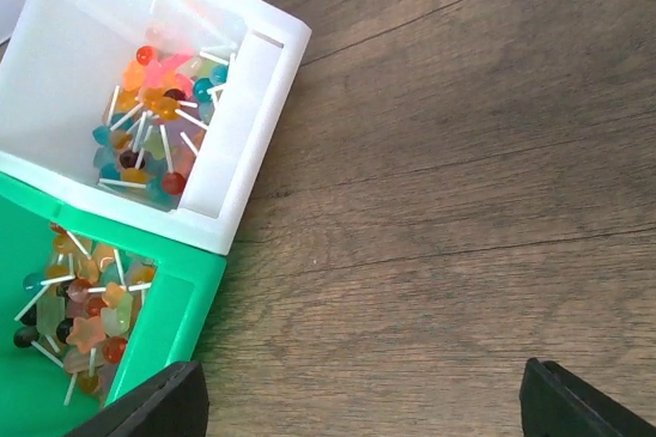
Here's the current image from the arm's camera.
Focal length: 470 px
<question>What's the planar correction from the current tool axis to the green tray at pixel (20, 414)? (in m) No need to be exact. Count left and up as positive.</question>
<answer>[+0.18, -0.12]</answer>
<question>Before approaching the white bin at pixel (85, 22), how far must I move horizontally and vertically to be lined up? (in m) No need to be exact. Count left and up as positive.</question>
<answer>[+0.17, +0.06]</answer>
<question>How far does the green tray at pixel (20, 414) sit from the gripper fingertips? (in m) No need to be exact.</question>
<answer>0.24</answer>
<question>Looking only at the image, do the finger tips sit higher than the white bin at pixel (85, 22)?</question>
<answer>no</answer>
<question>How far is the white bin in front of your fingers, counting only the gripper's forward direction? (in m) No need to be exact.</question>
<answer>0.24</answer>
